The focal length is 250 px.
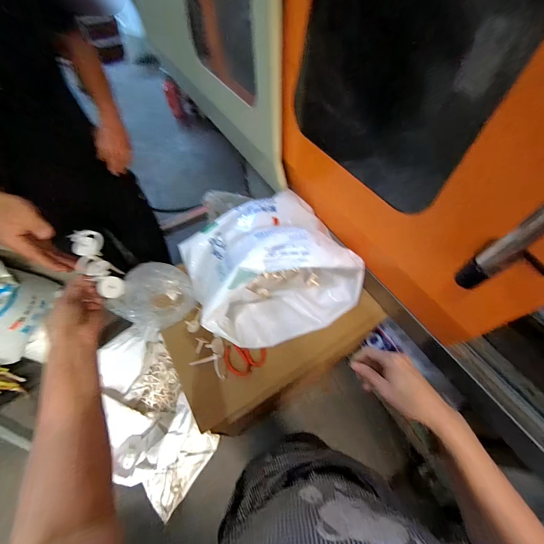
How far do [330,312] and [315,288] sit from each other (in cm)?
8.3

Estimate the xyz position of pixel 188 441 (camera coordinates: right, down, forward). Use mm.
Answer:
(-380, 772, 1123)

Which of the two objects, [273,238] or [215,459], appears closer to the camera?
[273,238]

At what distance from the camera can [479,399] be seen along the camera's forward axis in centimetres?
54.9

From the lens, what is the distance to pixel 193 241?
72.8 centimetres

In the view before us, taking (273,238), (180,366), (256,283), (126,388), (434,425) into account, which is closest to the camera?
(434,425)

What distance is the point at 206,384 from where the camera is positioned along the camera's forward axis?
1.946 feet

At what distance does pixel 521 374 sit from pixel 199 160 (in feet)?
9.20

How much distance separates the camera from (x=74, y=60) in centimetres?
69.6

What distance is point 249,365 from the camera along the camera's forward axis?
0.62 meters

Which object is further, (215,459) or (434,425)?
(215,459)

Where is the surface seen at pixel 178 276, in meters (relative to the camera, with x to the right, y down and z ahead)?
(-0.279, 0.014, 0.735)

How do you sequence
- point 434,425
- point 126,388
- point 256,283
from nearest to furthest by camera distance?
point 434,425 < point 256,283 < point 126,388

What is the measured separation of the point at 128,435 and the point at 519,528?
4.404ft

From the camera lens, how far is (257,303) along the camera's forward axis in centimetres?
67.6

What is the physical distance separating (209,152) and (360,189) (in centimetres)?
243.1

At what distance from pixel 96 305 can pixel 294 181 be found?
0.61 m

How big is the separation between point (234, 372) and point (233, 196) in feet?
3.47

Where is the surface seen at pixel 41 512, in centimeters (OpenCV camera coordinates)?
(-24.4, 25.4, 26.1)

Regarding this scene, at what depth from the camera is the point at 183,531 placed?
3.300 feet

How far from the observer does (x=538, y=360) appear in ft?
1.70

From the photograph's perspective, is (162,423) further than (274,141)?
Yes

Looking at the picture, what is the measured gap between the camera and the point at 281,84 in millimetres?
558
